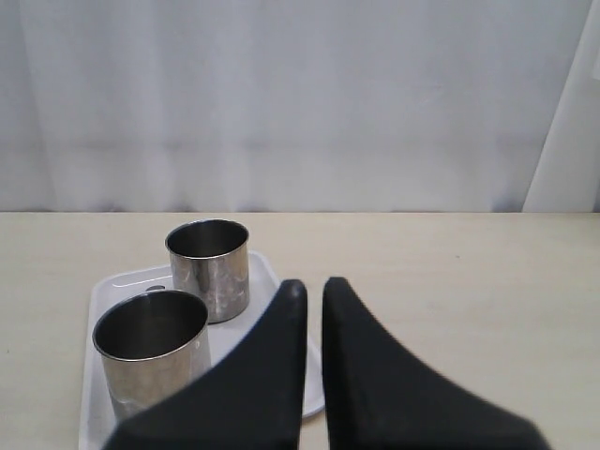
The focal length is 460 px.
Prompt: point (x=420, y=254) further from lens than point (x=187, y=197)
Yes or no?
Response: No

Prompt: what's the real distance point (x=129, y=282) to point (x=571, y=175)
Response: 0.637 m

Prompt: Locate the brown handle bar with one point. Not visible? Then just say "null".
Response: null

